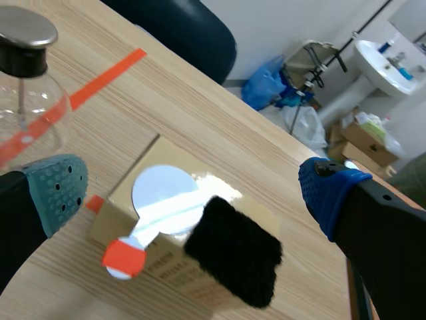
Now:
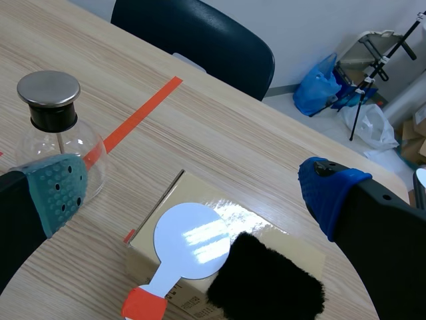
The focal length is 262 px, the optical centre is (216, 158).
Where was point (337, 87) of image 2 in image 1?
[282, 86]
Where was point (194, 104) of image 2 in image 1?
[158, 78]
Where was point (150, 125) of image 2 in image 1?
[113, 93]
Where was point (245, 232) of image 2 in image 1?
[216, 196]
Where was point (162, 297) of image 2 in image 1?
[142, 250]
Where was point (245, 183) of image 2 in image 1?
[206, 159]
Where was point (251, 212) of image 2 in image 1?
[220, 179]
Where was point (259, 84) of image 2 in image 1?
[221, 69]
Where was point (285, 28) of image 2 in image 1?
[241, 23]
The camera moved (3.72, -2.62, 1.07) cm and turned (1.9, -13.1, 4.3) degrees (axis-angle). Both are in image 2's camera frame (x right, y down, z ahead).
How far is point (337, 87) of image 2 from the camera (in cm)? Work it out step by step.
Match in image 1: (282, 86)
Lens distortion: small
Corrected for the turn = (282, 86) rotated by (-1.9, 13.1, -4.3) degrees = (344, 82)
Parallax in x = 344 - 337 = 7 px, too small to triangulate
Depth ~ 163.0 cm
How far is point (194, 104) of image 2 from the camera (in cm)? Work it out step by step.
Match in image 1: (158, 78)
Lens distortion: small
Corrected for the turn = (158, 78) rotated by (-1.9, 13.1, -4.3) degrees = (214, 92)
Parallax in x = 214 - 194 = 20 px
Pixels from centre = 214 - 216 = -2 px
Depth = (focal length * move right - pixels from centre * move ahead) / parallax = (262 * 3.72 - (-2) * 1.07) / 20 = (974.64 - (-2.14)) / 20 = 976.78 / 20 = 48.8 cm
